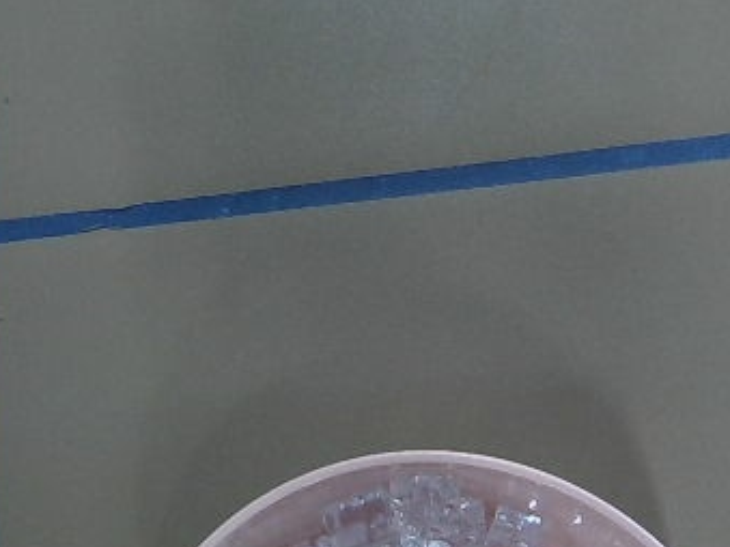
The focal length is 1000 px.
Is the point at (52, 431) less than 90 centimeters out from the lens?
Yep
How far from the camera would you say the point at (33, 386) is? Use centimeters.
The camera is 42.3 centimeters from the point at (33, 386).
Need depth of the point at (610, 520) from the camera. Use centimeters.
Maybe 29.8 centimeters.
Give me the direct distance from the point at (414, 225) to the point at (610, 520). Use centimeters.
Straight line: 15.9 centimeters.
